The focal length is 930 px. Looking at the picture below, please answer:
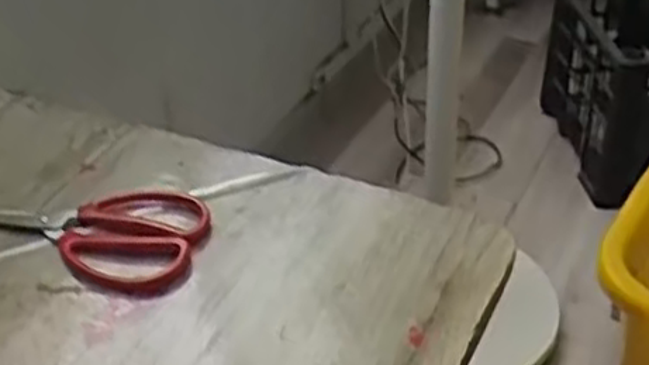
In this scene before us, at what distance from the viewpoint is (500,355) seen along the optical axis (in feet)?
4.20

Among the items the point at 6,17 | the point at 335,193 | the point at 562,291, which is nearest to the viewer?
the point at 335,193

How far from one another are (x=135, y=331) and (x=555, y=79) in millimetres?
1326

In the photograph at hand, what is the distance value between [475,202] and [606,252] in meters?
0.78

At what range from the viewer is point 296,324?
23.41 inches

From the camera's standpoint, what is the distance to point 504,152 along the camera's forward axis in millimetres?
1726

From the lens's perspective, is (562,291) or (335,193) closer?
(335,193)

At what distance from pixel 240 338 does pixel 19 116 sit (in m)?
0.37

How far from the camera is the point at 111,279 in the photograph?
0.64 m

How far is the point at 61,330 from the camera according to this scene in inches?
23.70

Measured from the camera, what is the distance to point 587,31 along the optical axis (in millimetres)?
1575

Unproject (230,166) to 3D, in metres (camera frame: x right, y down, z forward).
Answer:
(-0.077, -0.013, 0.755)

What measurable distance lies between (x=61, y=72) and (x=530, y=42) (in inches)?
40.34

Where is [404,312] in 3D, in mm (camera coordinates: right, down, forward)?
(51, 83, 599)

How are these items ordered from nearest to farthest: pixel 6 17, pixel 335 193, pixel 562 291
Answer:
1. pixel 335 193
2. pixel 562 291
3. pixel 6 17

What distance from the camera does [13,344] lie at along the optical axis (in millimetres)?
595

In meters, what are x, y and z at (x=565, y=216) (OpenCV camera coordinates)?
(0.399, 0.056, 1.557)

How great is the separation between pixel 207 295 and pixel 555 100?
1305 mm

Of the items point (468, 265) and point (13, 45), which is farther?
point (13, 45)

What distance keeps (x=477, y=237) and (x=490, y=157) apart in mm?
1088

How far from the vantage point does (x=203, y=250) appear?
656 millimetres

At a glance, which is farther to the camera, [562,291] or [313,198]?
[562,291]

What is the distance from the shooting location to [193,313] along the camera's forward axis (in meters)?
0.60
